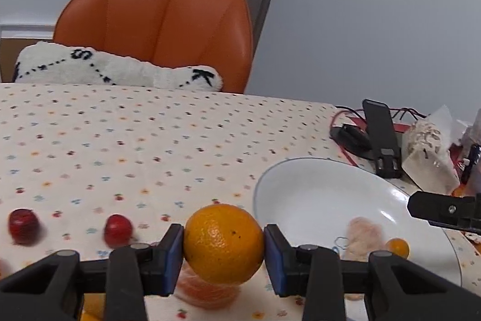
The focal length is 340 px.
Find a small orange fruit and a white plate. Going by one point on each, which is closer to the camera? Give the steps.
Small orange fruit: at (223, 238), depth ≈ 13.6 cm
White plate: at (310, 197), depth ≈ 32.3 cm
Compare the depths: 13.6 < 32.3
Answer: small orange fruit
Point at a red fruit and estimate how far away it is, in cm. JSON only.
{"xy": [117, 232], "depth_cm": 22.3}
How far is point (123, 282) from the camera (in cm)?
8.1
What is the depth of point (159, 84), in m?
0.70
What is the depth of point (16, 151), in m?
0.29
